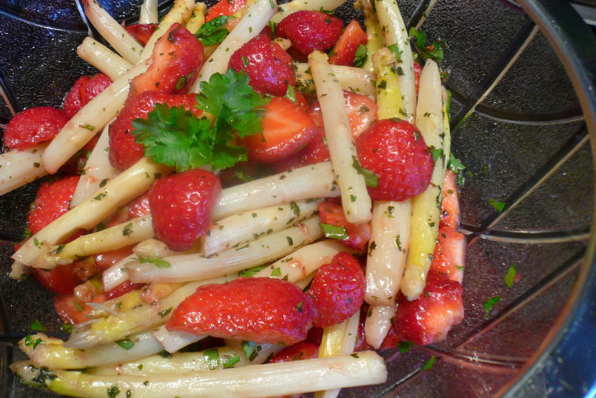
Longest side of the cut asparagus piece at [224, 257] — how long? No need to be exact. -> Somewhere around 7 cm.
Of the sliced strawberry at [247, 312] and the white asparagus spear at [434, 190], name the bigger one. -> The white asparagus spear is the bigger object.
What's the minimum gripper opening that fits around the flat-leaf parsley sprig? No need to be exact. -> It measures about 3 cm.
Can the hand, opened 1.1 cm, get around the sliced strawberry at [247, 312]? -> No
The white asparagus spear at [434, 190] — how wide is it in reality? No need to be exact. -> 1 cm or so.
